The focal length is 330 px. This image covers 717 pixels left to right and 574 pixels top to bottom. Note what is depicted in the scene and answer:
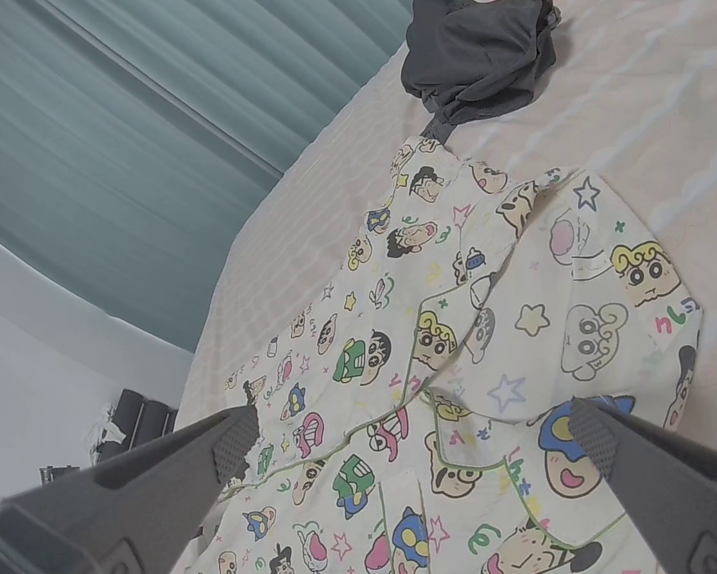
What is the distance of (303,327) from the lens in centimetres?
48.2

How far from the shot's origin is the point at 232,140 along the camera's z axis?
148.2 cm

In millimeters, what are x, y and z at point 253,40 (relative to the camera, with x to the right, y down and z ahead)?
(-489, -1036, 1186)

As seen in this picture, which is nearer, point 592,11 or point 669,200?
point 669,200

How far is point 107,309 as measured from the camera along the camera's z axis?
2.189m

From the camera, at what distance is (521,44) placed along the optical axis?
0.910ft

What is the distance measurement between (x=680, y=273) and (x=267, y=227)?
108.8 centimetres

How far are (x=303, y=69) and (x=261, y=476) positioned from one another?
1499 millimetres

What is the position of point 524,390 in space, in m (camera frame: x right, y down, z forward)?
(0.102, 0.067, 0.189)

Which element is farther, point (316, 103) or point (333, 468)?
point (316, 103)

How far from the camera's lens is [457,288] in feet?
0.858

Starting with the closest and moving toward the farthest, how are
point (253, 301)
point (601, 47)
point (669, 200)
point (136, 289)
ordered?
point (669, 200), point (601, 47), point (253, 301), point (136, 289)

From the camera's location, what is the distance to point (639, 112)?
186 mm

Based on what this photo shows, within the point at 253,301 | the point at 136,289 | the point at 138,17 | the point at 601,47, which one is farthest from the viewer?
the point at 136,289

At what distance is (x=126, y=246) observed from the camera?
73.64 inches

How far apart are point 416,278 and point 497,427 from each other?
0.154 metres

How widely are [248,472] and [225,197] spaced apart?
1.581m

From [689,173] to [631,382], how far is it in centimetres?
14.4

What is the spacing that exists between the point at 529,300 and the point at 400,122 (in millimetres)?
499

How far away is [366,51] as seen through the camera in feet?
4.103

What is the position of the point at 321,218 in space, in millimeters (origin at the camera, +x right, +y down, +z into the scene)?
(-77, -138, 674)

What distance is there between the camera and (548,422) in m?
0.144

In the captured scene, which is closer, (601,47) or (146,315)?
(601,47)
